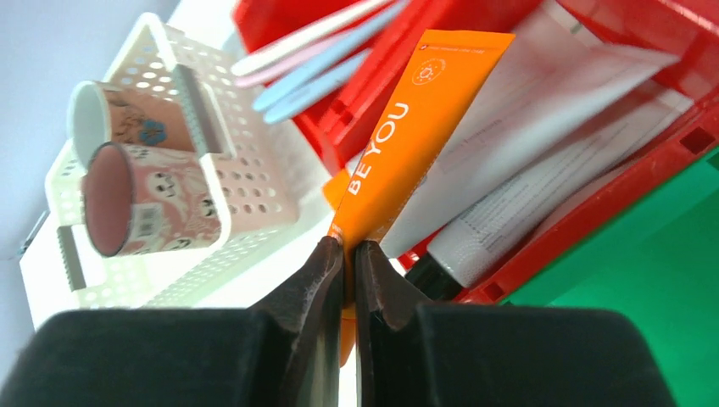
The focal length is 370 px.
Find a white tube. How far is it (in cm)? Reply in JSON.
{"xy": [493, 225], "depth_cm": 18.3}
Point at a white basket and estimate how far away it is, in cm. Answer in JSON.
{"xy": [265, 174], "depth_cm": 31.9}
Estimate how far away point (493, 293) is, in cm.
16.4
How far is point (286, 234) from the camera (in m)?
0.340
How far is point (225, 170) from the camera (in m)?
0.275
